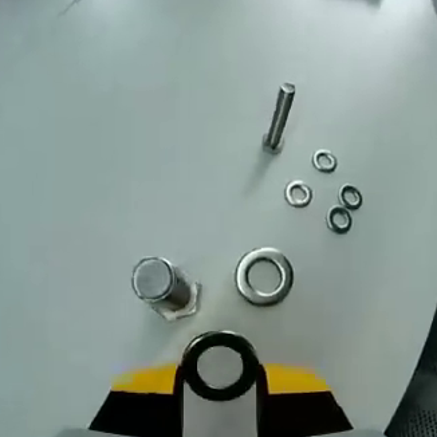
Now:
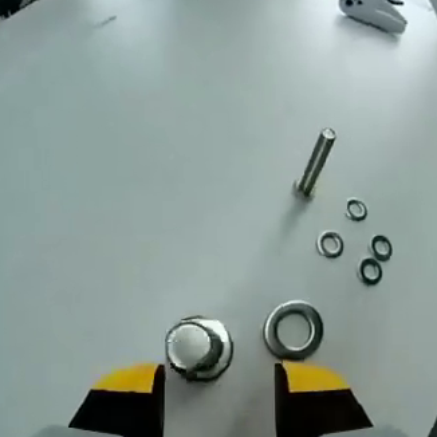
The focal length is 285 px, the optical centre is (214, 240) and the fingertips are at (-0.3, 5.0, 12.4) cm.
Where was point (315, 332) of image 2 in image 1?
[286, 278]
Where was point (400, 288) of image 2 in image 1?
[371, 237]
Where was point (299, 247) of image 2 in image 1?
[267, 198]
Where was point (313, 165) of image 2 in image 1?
[277, 119]
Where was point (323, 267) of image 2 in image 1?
[291, 216]
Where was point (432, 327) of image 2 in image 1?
[405, 277]
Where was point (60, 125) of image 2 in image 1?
[42, 102]
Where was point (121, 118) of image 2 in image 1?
[99, 89]
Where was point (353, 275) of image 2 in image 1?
[322, 224]
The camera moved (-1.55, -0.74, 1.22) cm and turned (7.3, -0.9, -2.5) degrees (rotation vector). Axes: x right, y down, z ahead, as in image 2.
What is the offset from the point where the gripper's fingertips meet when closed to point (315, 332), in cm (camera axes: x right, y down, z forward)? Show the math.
In image 1: (286, 278)
Lens distortion: too large to triangulate
Estimated depth ~ 15.8 cm
Right of the camera ~ 6.1 cm
Down from the camera ~ 5.5 cm
From the fingertips = (right, down, depth) - fingertips = (6.1, 5.5, 15.8) - (-0.3, 5.0, 12.4) = (6.4, 0.5, 3.4) cm
Between the fingers? no
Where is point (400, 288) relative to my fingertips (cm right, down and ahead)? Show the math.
In image 1: (371, 237)
Lens distortion: too large to triangulate
Estimated depth ~ 16.8 cm
Right of the camera ~ 13.1 cm
Down from the camera ~ 3.4 cm
From the fingertips = (right, down, depth) - fingertips = (13.1, 3.4, 16.8) - (-0.3, 5.0, 12.4) = (13.4, -1.6, 4.4) cm
Between the fingers? no
